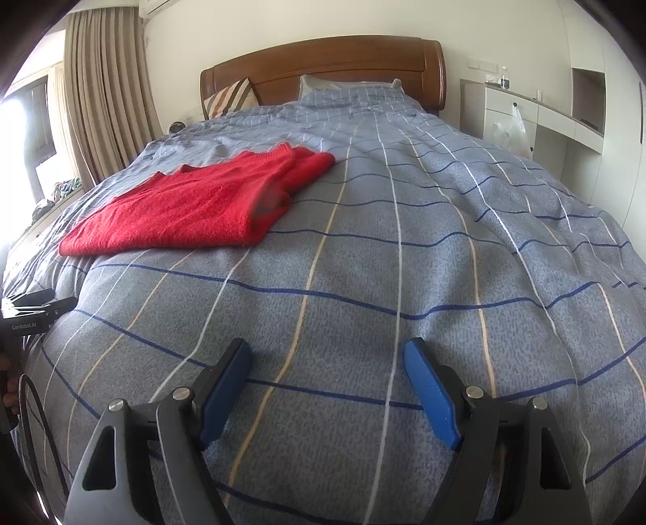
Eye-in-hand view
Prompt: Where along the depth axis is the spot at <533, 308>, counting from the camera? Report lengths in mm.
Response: 98 millimetres

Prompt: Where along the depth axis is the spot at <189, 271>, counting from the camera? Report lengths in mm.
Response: 138 millimetres

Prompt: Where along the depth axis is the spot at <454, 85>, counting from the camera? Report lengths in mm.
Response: 1215 millimetres

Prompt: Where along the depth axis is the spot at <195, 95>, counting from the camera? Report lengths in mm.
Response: 1470 millimetres

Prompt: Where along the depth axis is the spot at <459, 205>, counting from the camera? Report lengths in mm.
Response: 190 millimetres

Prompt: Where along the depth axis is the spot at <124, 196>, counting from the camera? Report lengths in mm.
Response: 322 millimetres

